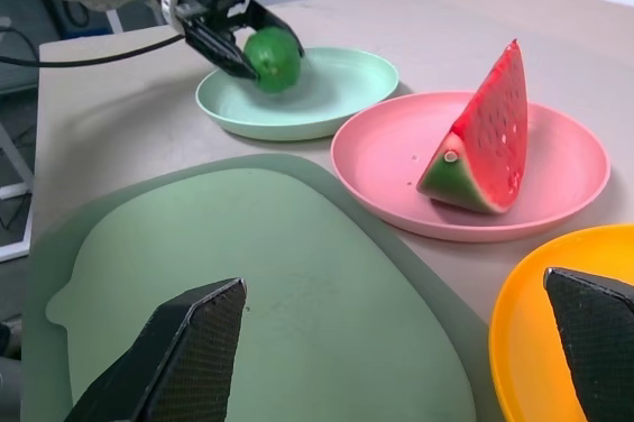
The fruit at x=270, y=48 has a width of 4.5 centimetres.
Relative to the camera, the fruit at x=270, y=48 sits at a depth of 39.1 centimetres.
